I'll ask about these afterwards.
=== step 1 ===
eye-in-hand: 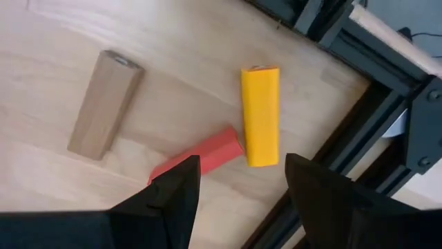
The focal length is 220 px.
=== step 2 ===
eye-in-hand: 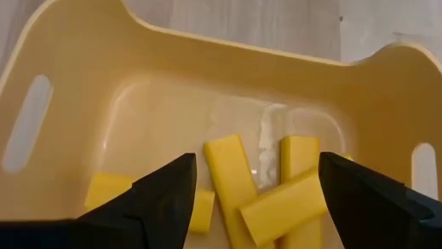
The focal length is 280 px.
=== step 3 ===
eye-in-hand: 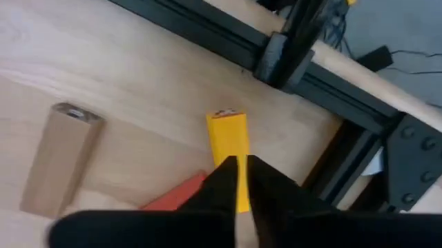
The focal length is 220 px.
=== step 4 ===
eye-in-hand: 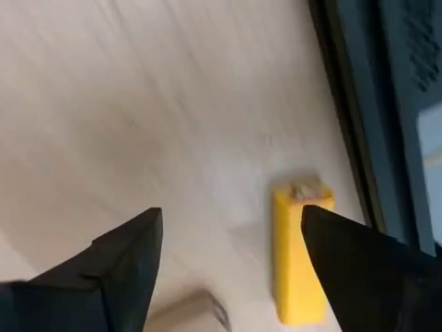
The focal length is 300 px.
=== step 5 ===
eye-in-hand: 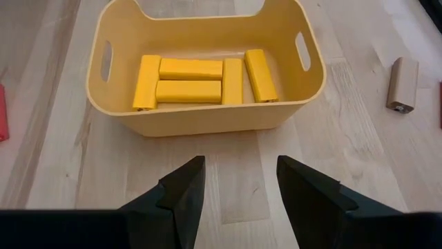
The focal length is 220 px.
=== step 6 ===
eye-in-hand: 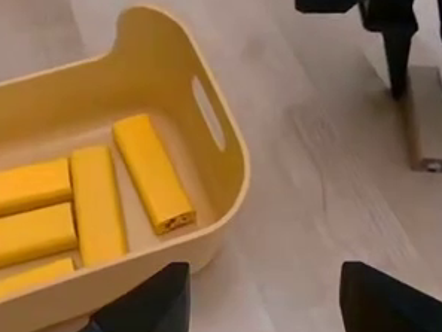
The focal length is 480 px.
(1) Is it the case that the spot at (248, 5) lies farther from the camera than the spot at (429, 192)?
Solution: yes
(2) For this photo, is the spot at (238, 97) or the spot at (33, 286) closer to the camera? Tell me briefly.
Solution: That would be the spot at (33, 286).
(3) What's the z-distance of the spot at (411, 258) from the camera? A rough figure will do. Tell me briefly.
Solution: Maybe 27 cm.
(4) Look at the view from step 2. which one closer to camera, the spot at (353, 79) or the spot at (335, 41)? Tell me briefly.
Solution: The spot at (353, 79) is in front.
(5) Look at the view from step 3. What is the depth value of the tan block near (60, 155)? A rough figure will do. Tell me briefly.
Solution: I'd estimate 13 cm.
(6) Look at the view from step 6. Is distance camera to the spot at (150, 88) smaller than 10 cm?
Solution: no
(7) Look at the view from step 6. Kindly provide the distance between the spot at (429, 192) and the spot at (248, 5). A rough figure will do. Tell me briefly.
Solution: Estimated: 19 cm.
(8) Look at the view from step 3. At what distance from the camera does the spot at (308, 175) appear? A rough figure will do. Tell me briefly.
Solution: It's 17 cm away.
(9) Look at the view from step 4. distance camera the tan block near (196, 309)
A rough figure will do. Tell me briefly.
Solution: Looks like 16 cm.
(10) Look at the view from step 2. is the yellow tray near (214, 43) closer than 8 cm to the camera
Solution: no
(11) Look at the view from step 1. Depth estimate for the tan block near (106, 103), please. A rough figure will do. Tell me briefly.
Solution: 14 cm, roughly.
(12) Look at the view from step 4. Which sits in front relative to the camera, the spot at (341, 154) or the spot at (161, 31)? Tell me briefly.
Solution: The spot at (161, 31) sits closer.
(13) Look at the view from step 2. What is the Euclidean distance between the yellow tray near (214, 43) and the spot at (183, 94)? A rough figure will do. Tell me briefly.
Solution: I'd say 5 cm.
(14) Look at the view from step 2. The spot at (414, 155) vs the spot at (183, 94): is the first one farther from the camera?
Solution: no
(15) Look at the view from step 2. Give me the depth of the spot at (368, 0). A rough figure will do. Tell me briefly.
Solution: I'd estimate 23 cm.
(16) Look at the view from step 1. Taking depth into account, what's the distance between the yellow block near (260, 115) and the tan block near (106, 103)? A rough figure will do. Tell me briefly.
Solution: They're about 10 cm apart.
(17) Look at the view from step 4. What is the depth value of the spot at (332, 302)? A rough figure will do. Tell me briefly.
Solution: Looks like 8 cm.
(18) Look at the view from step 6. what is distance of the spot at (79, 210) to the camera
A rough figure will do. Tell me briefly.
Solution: Somewhere near 26 cm.
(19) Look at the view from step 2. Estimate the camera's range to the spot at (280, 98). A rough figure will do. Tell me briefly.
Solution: Around 19 cm.
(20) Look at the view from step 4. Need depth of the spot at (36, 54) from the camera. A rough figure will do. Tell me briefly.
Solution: Depth: 10 cm.
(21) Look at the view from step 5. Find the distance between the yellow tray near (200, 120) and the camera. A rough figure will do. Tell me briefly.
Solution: It's 20 cm away.
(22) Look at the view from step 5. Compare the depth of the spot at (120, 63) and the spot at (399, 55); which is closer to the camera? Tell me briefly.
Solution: The nearer one is the spot at (120, 63).
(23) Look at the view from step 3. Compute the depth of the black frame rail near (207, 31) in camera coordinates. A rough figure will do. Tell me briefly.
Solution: I'd estimate 11 cm.
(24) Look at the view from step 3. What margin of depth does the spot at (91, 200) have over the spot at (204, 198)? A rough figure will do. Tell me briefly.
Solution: Roughly 9 cm.
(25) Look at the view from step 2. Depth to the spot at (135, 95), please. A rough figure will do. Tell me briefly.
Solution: Around 19 cm.
